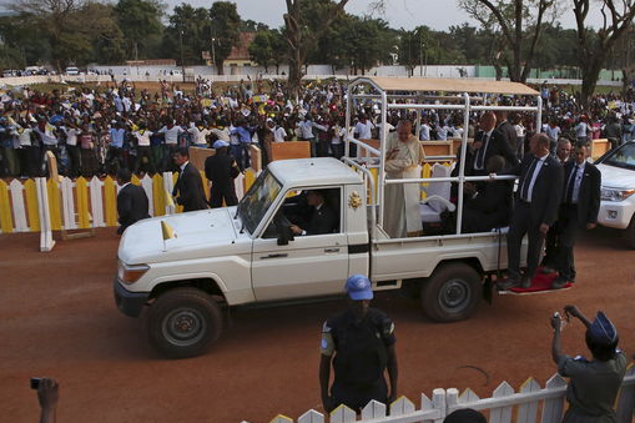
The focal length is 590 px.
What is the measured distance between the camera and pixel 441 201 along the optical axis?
292 inches

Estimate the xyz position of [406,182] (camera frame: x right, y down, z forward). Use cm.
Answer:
(101, -32, 674)

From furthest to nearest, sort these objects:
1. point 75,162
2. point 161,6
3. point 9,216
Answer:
point 161,6 → point 75,162 → point 9,216

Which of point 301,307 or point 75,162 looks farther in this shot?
point 75,162

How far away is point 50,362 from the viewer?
648 centimetres

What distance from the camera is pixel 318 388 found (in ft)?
19.0

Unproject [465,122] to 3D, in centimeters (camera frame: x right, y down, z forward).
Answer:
(164, -97, 652)

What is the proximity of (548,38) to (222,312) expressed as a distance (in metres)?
71.1

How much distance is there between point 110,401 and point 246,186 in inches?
282

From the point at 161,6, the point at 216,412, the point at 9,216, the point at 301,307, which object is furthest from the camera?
the point at 161,6

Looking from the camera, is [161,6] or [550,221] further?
[161,6]

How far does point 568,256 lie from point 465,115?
2153 mm

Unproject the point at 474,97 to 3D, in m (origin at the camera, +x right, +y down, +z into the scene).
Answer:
(2.06, -1.48, 7.74)

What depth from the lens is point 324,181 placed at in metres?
6.36

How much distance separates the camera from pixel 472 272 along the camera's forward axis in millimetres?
7083

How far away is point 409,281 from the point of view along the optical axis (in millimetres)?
7255

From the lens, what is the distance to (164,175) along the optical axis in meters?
11.5

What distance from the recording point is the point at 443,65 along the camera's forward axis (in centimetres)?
7314

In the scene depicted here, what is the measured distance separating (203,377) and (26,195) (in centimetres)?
638

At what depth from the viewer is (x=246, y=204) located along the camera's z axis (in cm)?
712

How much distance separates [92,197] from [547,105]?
26313 millimetres

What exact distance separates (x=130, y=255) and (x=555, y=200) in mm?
4600

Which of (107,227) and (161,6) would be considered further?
(161,6)
